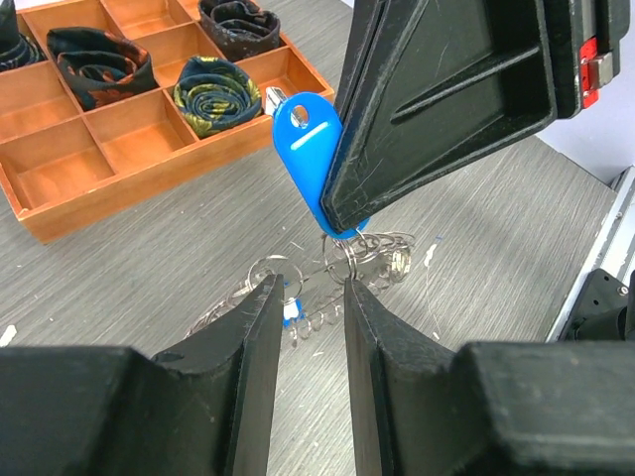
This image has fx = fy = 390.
viewer distance to the blue-tagged key located at <309, 159>: 11 centimeters
viewer distance to the point at <9, 267>: 35 centimeters
viewer distance to the point at <183, 98>: 41 centimeters
viewer distance to the point at <346, 61>: 13 centimeters
viewer distance to the point at <82, 20>: 46 centimeters
viewer distance to the point at <252, 34>: 49 centimeters
